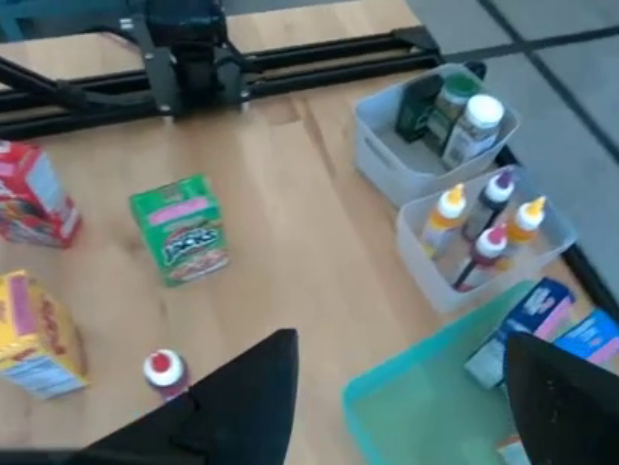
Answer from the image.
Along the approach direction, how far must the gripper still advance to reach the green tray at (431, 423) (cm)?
32.1 cm
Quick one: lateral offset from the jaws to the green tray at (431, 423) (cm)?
Right 6.2 cm
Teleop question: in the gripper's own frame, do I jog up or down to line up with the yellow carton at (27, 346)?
Down
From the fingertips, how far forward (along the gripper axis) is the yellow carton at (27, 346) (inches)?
9.2 in
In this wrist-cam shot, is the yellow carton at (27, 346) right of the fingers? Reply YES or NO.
NO
